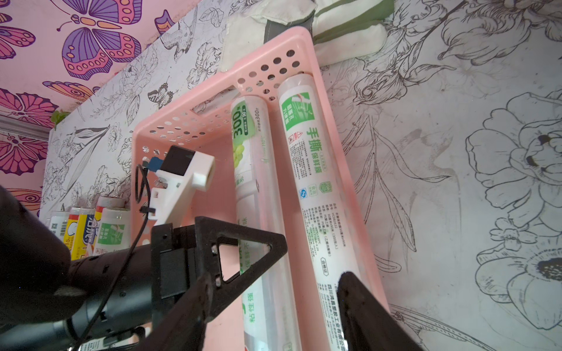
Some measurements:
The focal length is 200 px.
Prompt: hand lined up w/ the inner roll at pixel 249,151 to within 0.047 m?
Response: yes

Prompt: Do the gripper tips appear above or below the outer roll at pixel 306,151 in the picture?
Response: below

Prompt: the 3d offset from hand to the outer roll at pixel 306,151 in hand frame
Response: right: 0.028 m, up: 0.019 m, forward: 0.117 m

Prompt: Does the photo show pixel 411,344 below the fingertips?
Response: yes

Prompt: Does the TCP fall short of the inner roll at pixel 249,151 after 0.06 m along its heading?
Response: yes

